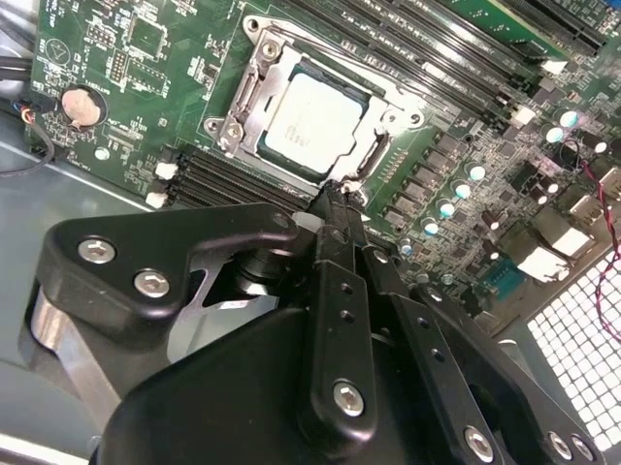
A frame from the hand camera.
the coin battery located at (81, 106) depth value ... 202 millimetres
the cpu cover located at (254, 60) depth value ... 187 millimetres
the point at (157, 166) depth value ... 225 millimetres
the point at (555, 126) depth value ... 193 millimetres
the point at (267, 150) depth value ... 212 millimetres
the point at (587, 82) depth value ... 189 millimetres
